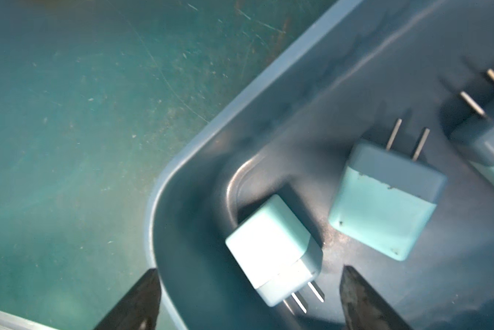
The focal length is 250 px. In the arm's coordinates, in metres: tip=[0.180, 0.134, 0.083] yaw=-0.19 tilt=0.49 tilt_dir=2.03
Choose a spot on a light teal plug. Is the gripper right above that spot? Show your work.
Light teal plug: pixel (278, 254)
Spot straight below the gripper: (281, 235)
Offset right in the image ≈ -0.002 m
Offset up in the image ≈ -0.011 m
Image right, in the arm's axes = (cos(yaw), sin(yaw)) = (cos(-0.19), sin(-0.19)) = (0.982, -0.189)
Image up, in the arm's axes = (-sin(yaw), cos(yaw)) = (0.189, 0.982)
Move = offset right · image right + offset up · image up = -0.002 · (0.982, -0.189) + (-0.011) · (0.189, 0.982) = (-0.004, -0.010) m
New position = tip + move = (0.180, 0.134) + (-0.004, -0.010) = (0.176, 0.124) m
Length of the move = √((-0.004)² + (-0.010)²) = 0.011 m
Lined up (within 0.02 m)? 0.011 < 0.02, so yes
